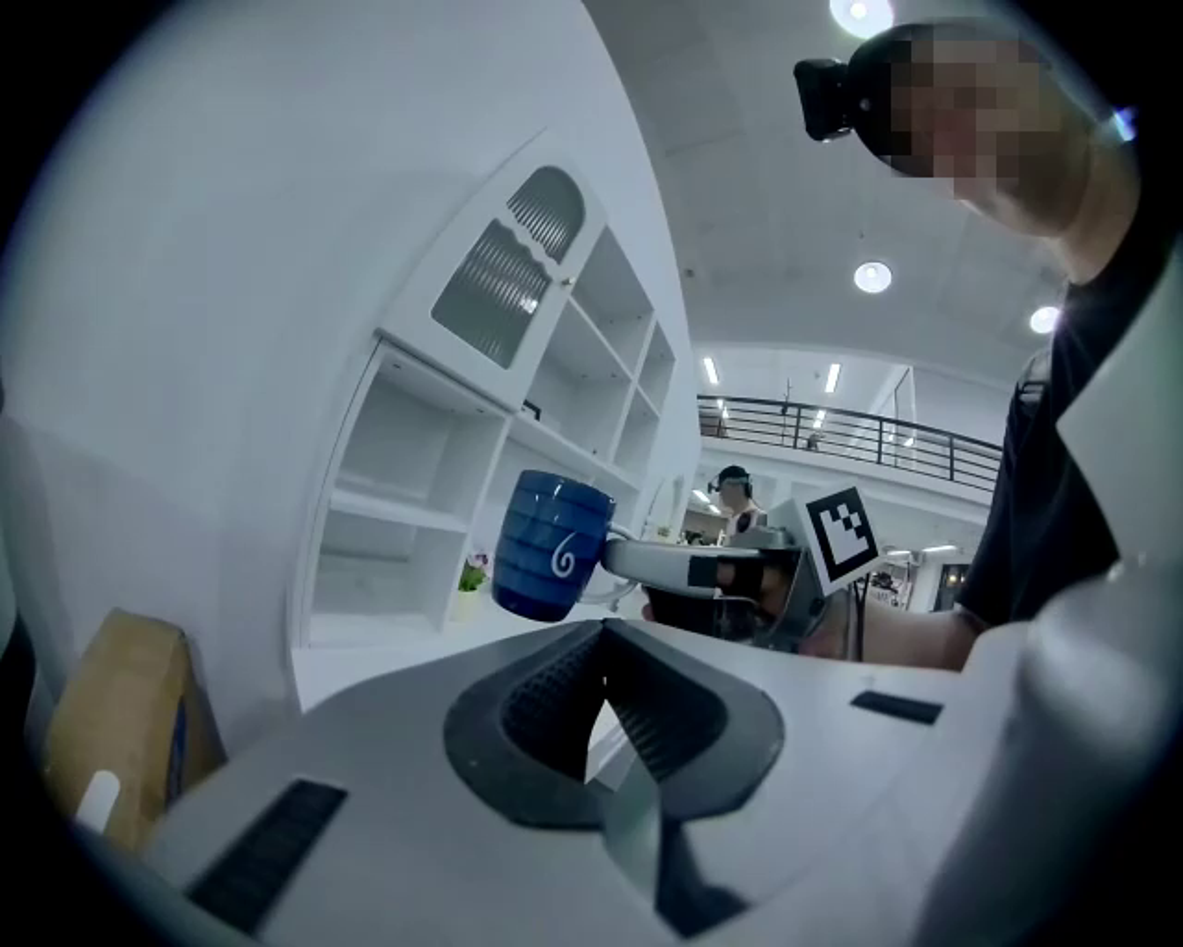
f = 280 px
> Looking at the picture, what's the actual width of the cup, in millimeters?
72
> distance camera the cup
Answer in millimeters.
173
